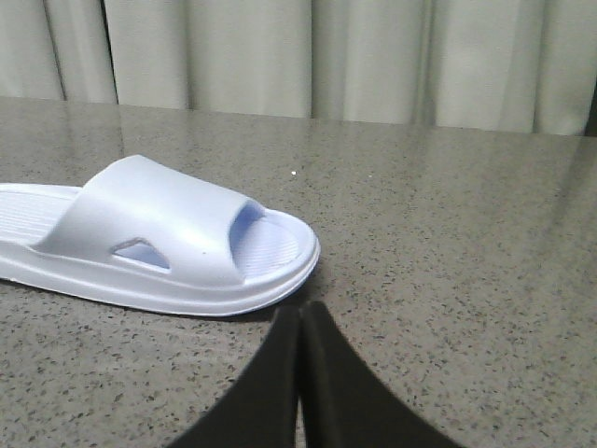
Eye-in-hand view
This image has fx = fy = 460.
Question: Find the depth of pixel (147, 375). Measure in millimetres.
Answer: 204

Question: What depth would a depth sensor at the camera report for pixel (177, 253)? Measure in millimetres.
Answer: 230

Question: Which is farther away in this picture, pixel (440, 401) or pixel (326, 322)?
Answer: pixel (440, 401)

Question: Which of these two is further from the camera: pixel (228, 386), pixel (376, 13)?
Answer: pixel (376, 13)

